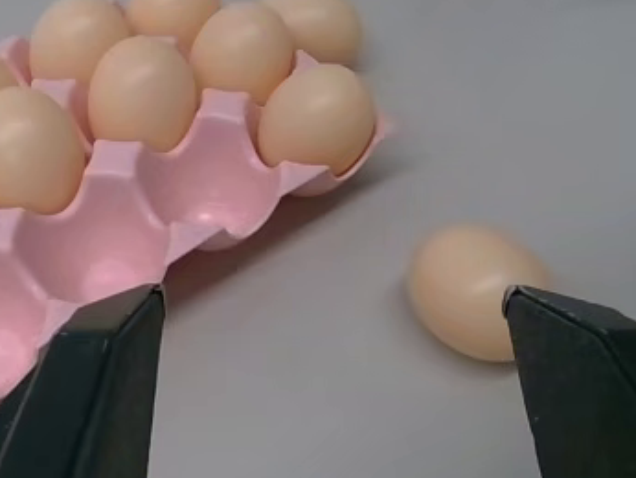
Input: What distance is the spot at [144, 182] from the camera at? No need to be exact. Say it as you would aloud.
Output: twenty-four centimetres
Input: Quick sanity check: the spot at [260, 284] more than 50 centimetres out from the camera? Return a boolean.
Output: false
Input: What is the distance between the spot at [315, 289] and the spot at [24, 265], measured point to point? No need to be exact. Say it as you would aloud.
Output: nine centimetres
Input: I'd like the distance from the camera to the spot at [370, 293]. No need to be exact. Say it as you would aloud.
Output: twenty-four centimetres
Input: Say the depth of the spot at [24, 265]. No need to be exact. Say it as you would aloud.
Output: twenty-two centimetres
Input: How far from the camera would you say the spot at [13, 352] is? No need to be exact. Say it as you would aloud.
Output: twenty-two centimetres
